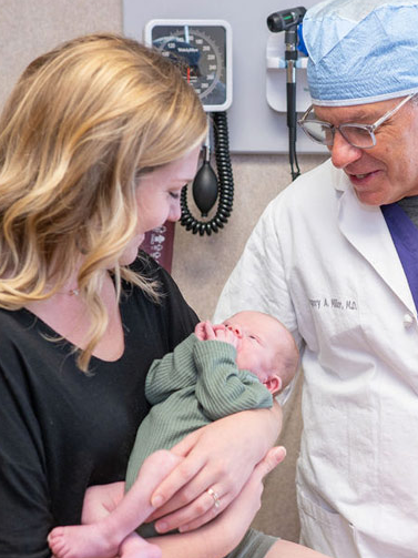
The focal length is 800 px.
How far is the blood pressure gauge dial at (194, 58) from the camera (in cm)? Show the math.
Edge pixels: (208, 19), (209, 113)
Actual size ~ 20.9 cm
Size in pixels = sqrt((209 - 208)**2 + (113 - 19)**2) = 94 px
Depth = focal length * actual size / size in pixels = 800 * 20.9 / 94 = 177.9 cm
